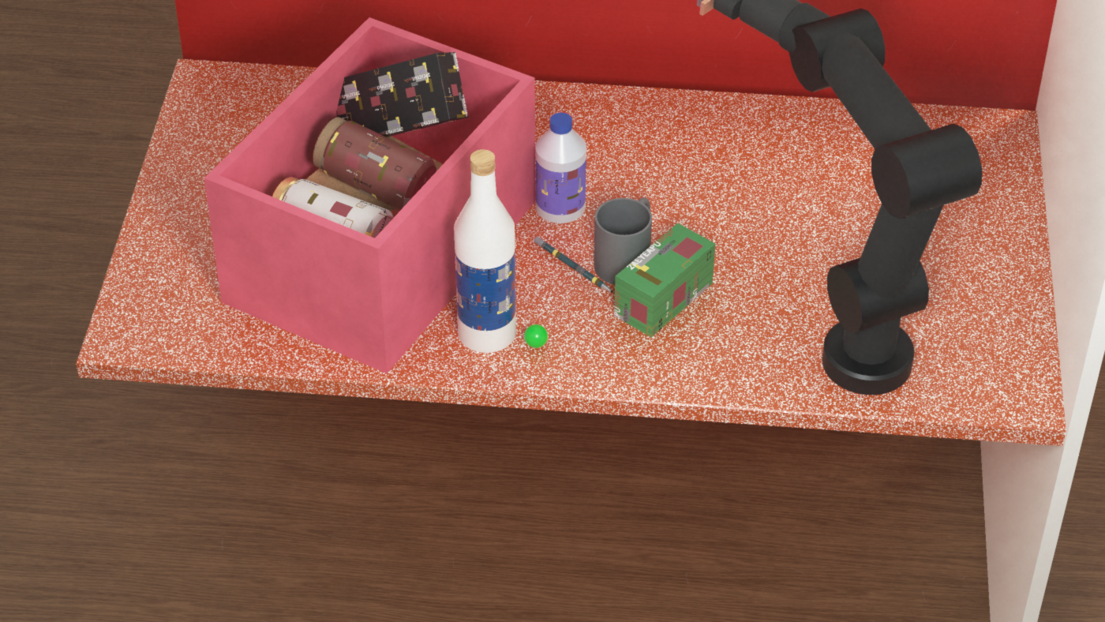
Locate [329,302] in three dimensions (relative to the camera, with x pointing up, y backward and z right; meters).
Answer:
(0.011, -2.891, -0.283)

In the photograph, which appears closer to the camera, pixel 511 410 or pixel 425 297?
pixel 425 297

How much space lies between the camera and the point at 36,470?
11.939 ft

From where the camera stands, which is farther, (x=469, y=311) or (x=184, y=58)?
(x=184, y=58)

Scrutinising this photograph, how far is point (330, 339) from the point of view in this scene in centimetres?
294.0

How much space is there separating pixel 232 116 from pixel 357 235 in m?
0.581

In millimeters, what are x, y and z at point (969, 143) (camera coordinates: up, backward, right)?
(192, -2603, 477)

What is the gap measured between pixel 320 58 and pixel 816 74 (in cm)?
85.2

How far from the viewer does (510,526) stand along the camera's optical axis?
3559mm

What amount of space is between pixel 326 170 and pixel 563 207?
13.20 inches

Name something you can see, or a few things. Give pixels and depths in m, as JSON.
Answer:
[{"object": "pen", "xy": [571, 264], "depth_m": 3.058}]

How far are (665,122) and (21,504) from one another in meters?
1.195

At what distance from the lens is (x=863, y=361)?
288.9cm

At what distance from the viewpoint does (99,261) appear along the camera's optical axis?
156.83 inches

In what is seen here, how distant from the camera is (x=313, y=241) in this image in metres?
2.826

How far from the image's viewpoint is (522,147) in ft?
10.011

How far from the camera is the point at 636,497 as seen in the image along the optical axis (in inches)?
141.83

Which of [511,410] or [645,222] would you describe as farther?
[511,410]
